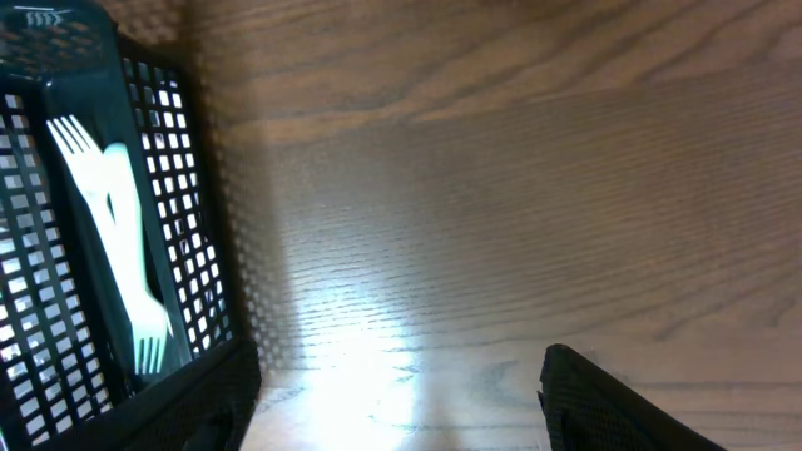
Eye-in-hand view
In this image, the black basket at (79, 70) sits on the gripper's left.
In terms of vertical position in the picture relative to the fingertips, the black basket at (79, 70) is further up.
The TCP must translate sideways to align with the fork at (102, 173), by 20 centimeters to the left.
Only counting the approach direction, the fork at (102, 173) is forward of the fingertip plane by 19 centimeters.
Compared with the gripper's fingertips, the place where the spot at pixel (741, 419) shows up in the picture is lower.
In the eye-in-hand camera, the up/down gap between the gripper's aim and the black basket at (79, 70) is 5 centimeters up.
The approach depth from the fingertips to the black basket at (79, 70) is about 21 centimeters.
